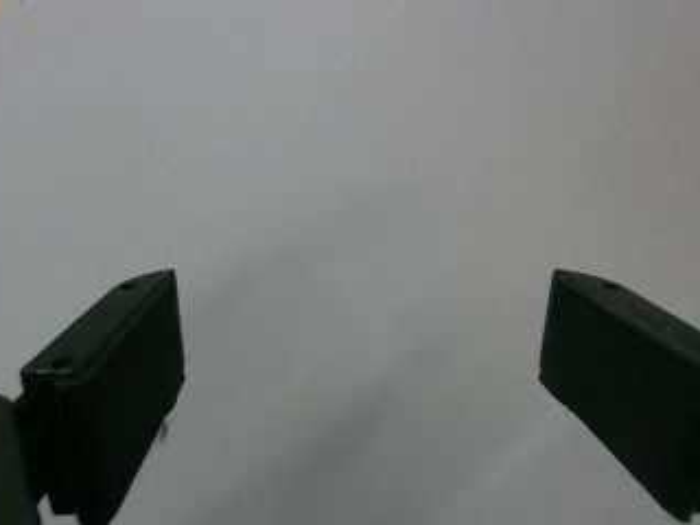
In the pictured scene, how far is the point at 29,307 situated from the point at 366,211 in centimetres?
14.3

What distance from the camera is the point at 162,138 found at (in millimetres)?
231

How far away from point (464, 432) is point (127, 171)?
0.608 feet

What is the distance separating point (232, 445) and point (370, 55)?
0.686ft

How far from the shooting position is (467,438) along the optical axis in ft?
0.50

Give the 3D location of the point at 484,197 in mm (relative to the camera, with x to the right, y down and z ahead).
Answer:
(57, -27, 204)

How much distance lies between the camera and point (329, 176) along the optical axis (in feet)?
0.70

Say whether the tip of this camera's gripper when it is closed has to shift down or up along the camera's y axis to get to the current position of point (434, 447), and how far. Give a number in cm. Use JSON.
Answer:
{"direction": "down", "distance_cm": 5.1}

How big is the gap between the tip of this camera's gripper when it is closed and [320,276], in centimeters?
7.3

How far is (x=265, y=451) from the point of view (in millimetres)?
151

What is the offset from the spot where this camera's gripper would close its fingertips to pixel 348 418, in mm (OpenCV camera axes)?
(-4, 44, 42)

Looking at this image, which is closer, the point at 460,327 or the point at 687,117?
the point at 460,327

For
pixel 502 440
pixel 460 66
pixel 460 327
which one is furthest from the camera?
pixel 460 66

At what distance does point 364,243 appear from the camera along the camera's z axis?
0.19 m

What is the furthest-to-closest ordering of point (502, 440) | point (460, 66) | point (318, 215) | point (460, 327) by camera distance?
point (460, 66) > point (318, 215) > point (460, 327) > point (502, 440)

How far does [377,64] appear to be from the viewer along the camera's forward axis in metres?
0.26

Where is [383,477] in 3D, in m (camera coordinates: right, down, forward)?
(0.010, 0.066, 0.146)

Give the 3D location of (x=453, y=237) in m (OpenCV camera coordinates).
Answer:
(0.041, -0.010, 0.193)

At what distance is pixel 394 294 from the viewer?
0.18 meters

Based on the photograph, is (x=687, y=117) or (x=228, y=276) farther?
(x=687, y=117)

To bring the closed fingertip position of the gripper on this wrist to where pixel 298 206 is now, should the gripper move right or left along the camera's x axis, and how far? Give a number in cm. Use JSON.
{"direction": "left", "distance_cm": 2.6}

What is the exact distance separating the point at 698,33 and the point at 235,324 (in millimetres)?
280

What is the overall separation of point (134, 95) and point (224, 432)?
0.19 m

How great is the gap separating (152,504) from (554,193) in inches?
7.46

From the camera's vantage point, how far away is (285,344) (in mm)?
171

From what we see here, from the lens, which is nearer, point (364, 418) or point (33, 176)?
point (364, 418)

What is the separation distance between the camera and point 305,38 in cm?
27.2
